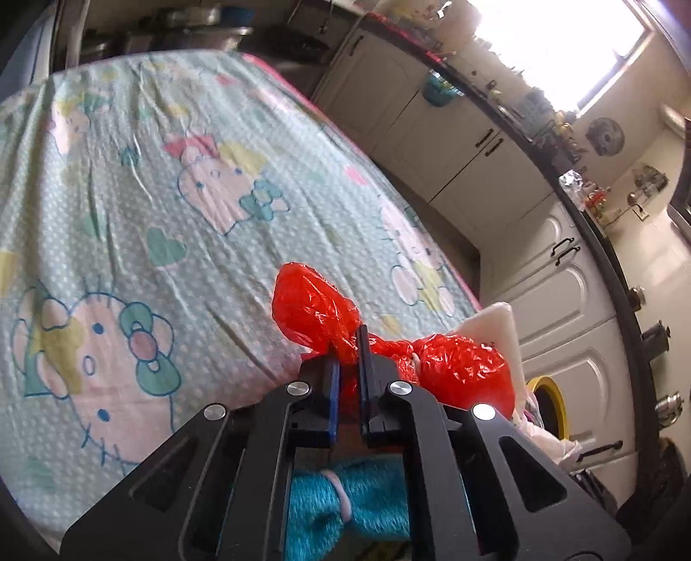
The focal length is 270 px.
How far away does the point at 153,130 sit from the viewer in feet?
0.53

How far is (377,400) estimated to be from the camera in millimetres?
73

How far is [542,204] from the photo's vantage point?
1.04m

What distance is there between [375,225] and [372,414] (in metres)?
0.18

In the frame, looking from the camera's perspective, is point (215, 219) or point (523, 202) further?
point (523, 202)

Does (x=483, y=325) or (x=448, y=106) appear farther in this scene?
(x=448, y=106)

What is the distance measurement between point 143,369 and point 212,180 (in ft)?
0.44

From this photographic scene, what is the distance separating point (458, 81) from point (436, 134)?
0.30 m

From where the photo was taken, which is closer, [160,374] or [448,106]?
[160,374]

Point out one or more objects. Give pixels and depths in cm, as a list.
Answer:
- red plastic bag (315, 307): 10.2 cm
- patterned table cloth (173, 181): 15.1 cm

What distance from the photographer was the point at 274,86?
0.977 feet

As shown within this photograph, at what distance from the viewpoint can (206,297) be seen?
132 mm

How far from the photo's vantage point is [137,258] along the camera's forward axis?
0.391ft

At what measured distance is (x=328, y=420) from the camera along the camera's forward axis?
0.07 m

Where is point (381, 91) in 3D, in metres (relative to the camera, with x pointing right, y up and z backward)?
(0.172, 0.877, -1.047)

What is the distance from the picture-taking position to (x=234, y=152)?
0.19 metres

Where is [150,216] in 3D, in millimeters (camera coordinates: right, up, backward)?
(-123, 37, -133)

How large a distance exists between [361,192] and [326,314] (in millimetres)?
171
